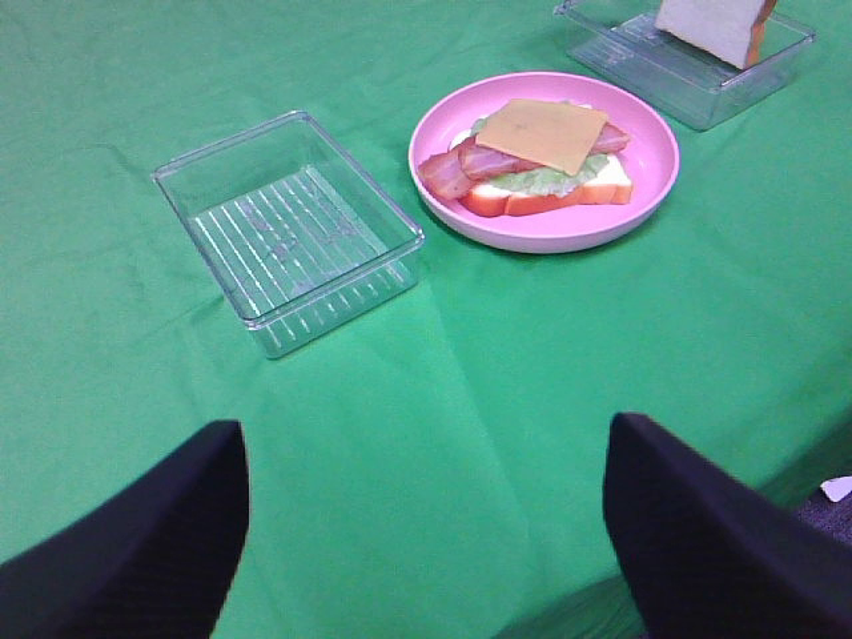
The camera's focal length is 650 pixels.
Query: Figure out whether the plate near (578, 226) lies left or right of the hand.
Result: Confirmed: right.
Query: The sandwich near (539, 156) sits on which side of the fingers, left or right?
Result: Pretty sure it's right.
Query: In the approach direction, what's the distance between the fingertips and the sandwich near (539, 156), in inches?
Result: It's 16.1 inches.
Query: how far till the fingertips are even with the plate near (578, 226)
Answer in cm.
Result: It's 38.2 centimeters.
